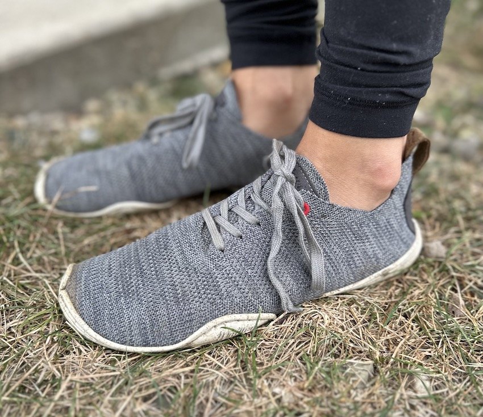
how about the black ribbed cuff at pixel [361, 115], is it farther than 1 meter from the camera
(A) Yes
(B) No
-> B
How much distance separates the camera from the grey knit sneaker at pixel [243, 261]?
(A) 0.515 meters
(B) 0.158 meters
(C) 0.929 meters
(D) 0.285 meters
-> A
What's the depth to the small stone at pixel [359, 371]?
(A) 0.100 meters
(B) 0.495 meters
(C) 0.291 meters
(D) 0.171 meters
-> B
